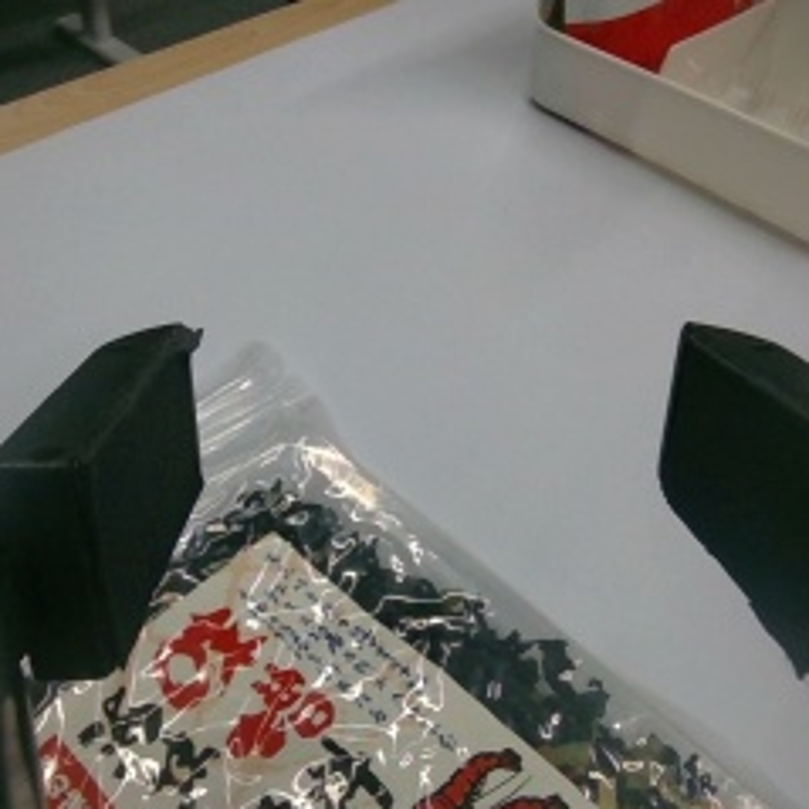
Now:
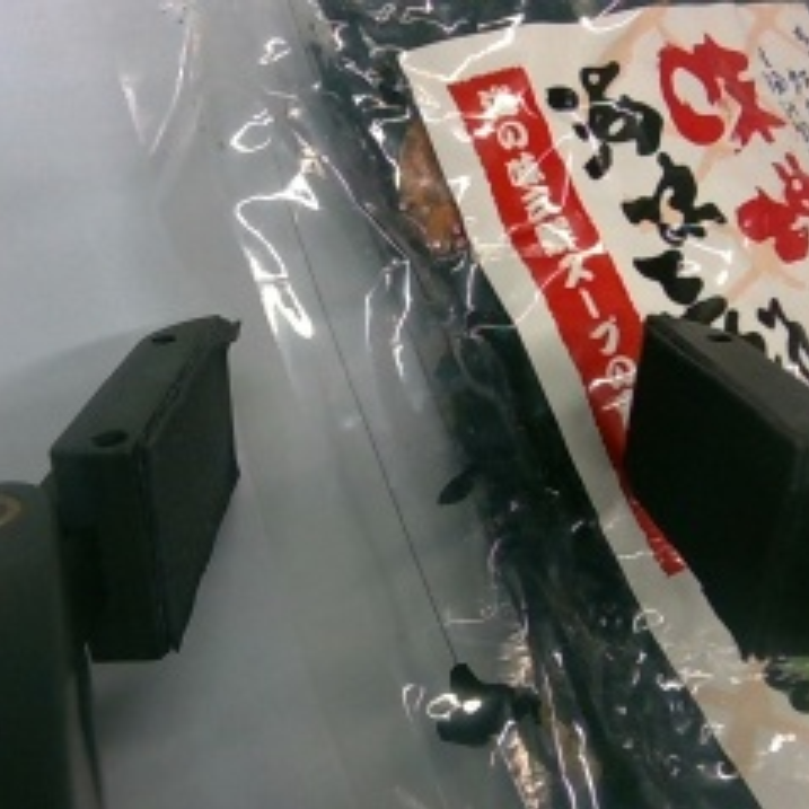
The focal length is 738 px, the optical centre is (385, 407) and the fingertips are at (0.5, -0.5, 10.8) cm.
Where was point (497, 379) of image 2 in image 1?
out of view
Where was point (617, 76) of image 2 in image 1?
[124, 696]
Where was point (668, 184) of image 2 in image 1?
[173, 753]
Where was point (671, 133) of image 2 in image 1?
[169, 713]
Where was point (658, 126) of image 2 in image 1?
[159, 715]
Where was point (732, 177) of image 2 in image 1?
[220, 717]
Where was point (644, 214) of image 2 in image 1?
[163, 781]
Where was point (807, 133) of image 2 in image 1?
[285, 634]
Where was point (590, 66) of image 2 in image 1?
[107, 698]
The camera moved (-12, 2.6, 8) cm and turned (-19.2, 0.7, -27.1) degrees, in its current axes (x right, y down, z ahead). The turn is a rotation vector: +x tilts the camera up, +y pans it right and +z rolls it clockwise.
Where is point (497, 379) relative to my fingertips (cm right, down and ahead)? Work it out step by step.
Match in image 1: out of view, so can't triangulate
Estimated depth ≈ 10.2 cm
Right of the camera = (x - centre x) * depth / focal length = (497 - 385) * 10.2 / 738 = 1.5 cm
Down from the camera = (y - centre y) * depth / focal length = (379 - 407) * 10.2 / 738 = -0.4 cm
Offset = (right, down, depth) - fingertips = (1.5, -0.4, 10.2) - (0.5, -0.5, 10.8) = (1.0, 0.1, -0.6) cm
Is that point where the fingertips would close? yes
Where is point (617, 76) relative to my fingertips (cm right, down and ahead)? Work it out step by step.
Match in image 1: (124, 696)
Lens distortion: small
With the camera's turn undone = (124, 696) rotated by (19.2, -0.7, 27.1) degrees = (82, 301)
Disparity in x = 82 - 617 = -535 px
Pixels from centre = 82 - 385 = -303 px
Depth = (focal length * move right - pixels from centre * move ahead) / disparity = (738 * (-12) - (-303) * 8) / (-535) = (-8856 - (-2424)) / (-535) = -6432 / (-535) = 12.0 cm
Right of the camera = (x - centre x) * depth / focal length = (617 - 385) * 12.0 / 738 = 3.8 cm
Down from the camera = (y - centre y) * depth / focal length = (76 - 407) * 12.0 / 738 = -5.4 cm
Offset = (right, down, depth) - fingertips = (3.8, -5.4, 12.0) - (0.5, -0.5, 10.8) = (3.3, -4.9, 1.2) cm
Is that point where the fingertips would close? no
